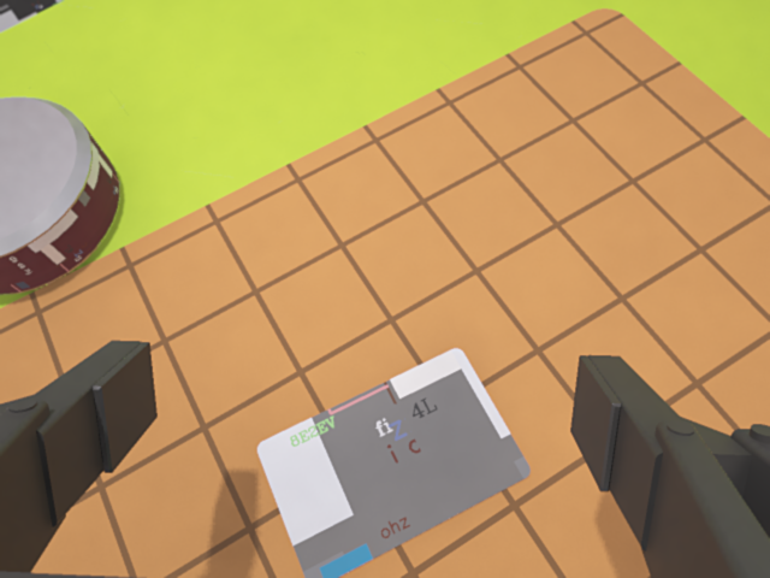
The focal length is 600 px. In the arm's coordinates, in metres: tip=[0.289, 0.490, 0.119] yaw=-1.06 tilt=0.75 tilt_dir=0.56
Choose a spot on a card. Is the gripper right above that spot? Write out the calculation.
Card: at (389, 465)
Where the gripper would land if it went straight down: (381, 446)
Offset right in the picture ≈ 0.003 m
Offset up in the picture ≈ -0.006 m
Picture right, in the arm's axes = (cos(yaw), sin(yaw)) = (cos(-1.06), sin(-1.06)) = (0.489, -0.872)
Picture up, in the arm's axes = (-sin(yaw), cos(yaw)) = (0.872, 0.489)
Move = offset right × picture right + offset up × picture up = 0.003 × (0.489, -0.872) + (-0.006) × (0.872, 0.489) = (-0.004, -0.006) m
Goal = tip + move = (0.289, 0.490) + (-0.004, -0.006) = (0.285, 0.484) m
Distance to move = √((-0.004)² + (-0.006)²) = 0.007 m
Lined up (within 0.02 m)? 0.007 < 0.02, so yes
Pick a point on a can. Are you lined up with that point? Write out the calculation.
Can: at (49, 193)
Where the gripper would land if it went straight down: (381, 446)
Offset right in the picture ≈ -0.133 m
Offset up in the picture ≈ 0.088 m
Picture right, in the arm's axes = (cos(yaw), sin(yaw)) = (cos(-1.06), sin(-1.06)) = (0.489, -0.872)
Picture up, in the arm's axes = (-sin(yaw), cos(yaw)) = (0.872, 0.489)
Move = offset right × picture right + offset up × picture up = -0.133 × (0.489, -0.872) + 0.088 × (0.872, 0.489) = (0.012, 0.159) m
Goal = tip + move = (0.289, 0.490) + (0.012, 0.159) = (0.301, 0.649) m
Distance to move = √(0.012² + 0.159²) = 0.159 m
Lined up (within 0.02 m)? 0.159 ≥ 0.02, so no
